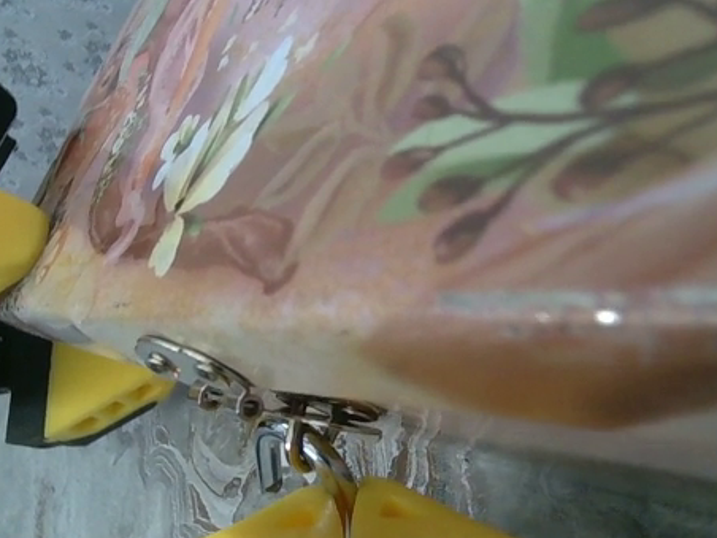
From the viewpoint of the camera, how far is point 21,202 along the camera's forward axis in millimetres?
135

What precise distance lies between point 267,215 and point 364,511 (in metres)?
0.04

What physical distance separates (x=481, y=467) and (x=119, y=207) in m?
0.09

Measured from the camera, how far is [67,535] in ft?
0.90

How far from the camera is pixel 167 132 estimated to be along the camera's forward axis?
0.330ft

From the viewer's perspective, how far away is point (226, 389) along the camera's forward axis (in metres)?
0.09

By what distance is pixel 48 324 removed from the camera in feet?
0.37

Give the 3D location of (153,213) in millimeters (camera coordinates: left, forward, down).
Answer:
(30, 88, -8)

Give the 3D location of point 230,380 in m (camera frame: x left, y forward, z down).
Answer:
(0.017, 0.083, 0.015)

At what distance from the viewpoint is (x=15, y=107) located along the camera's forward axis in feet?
0.74

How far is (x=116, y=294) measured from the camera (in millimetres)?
85

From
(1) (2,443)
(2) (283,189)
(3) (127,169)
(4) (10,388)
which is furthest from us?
(1) (2,443)

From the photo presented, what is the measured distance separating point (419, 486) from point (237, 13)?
0.343ft

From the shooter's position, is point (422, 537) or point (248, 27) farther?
point (248, 27)

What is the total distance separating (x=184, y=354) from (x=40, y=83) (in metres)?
0.70

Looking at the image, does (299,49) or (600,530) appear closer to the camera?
(299,49)

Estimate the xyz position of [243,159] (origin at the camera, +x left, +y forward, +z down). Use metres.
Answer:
(0.014, 0.074, -0.013)

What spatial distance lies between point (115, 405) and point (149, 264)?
0.490ft

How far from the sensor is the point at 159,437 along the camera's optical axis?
0.25 m

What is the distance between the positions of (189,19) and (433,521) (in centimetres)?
10.5

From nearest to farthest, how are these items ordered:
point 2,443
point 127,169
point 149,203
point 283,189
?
point 283,189 → point 149,203 → point 127,169 → point 2,443

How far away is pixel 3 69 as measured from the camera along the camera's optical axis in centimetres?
64.5

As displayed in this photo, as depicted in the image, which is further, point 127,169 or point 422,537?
point 127,169
